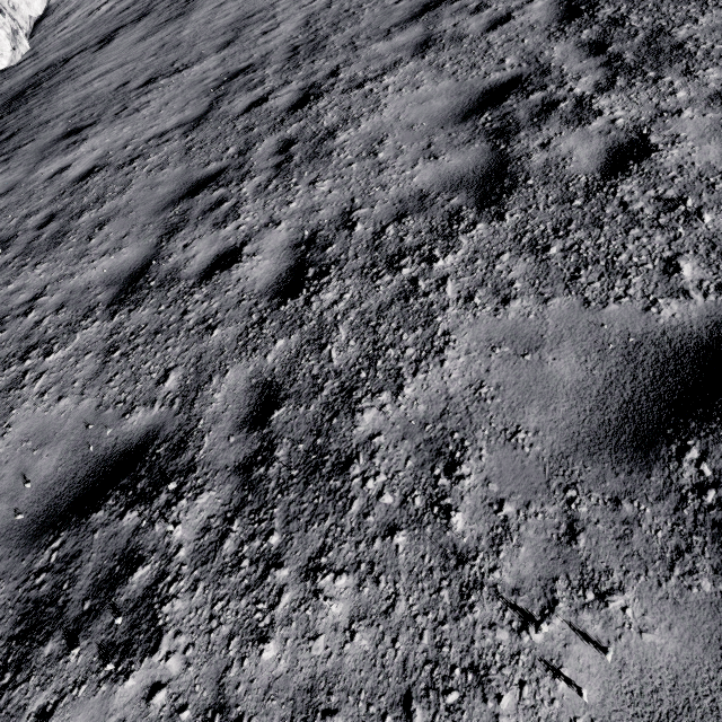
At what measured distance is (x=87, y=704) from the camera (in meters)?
2.02

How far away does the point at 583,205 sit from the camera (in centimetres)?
310

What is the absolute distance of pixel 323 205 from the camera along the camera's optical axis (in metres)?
4.09

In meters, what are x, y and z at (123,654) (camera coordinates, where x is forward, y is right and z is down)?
(2.11, -1.39, 1.72)

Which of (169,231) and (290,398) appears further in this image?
(169,231)

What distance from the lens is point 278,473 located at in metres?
2.47

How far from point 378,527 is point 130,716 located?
5.40ft

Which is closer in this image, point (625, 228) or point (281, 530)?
point (281, 530)

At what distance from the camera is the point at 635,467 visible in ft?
6.47

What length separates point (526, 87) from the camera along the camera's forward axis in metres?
4.38

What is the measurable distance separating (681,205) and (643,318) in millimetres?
1214

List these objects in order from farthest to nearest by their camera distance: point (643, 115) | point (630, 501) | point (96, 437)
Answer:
point (643, 115) → point (96, 437) → point (630, 501)

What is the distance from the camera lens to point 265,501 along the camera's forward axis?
2.39 metres

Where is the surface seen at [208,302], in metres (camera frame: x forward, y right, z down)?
(3.67, -1.55, -0.59)

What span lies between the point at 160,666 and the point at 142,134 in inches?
328

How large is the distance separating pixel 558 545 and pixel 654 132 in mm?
3860

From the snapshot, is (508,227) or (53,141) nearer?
(508,227)

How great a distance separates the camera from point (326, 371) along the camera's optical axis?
9.29 feet

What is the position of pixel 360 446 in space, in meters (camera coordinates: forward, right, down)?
(2.43, 0.00, 0.57)

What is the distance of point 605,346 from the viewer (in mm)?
2379

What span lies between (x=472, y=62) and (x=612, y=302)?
15.1 feet

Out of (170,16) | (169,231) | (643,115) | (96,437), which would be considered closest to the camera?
(96,437)

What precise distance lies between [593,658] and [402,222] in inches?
134
